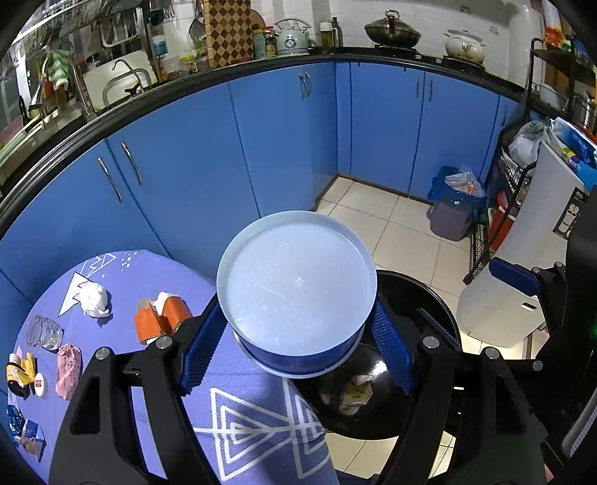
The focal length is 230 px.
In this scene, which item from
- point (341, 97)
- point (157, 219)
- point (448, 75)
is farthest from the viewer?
point (341, 97)

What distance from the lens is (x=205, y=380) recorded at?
0.526 ft

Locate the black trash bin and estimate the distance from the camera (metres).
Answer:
(441,310), 0.254 metres

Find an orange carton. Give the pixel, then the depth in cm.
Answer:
(156, 320), 17.1 cm

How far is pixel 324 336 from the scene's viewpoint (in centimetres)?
8.5

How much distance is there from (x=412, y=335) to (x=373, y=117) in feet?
4.015

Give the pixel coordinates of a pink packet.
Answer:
(68, 370)

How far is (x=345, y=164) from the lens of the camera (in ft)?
4.405

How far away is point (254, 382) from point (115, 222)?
0.470 meters

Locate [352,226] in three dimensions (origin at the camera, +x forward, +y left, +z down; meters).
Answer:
(1.132, -0.269, -0.080)

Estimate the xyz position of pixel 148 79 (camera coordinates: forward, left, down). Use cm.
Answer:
(61.1, 60.9, -66.1)

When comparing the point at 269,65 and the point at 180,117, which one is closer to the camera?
the point at 180,117

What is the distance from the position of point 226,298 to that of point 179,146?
0.537 m

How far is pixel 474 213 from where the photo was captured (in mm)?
831

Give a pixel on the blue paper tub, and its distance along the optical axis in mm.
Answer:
(296, 295), 95 mm

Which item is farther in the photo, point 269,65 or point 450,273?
point 450,273

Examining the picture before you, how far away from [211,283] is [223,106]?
53.6 cm

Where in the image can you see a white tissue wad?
(94, 299)

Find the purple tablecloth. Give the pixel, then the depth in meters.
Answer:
(126, 333), 0.189 meters

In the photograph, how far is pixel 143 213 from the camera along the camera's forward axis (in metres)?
0.463

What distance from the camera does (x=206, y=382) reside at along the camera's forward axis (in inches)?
6.26

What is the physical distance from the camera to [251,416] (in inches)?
5.43

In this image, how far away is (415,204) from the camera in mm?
1211
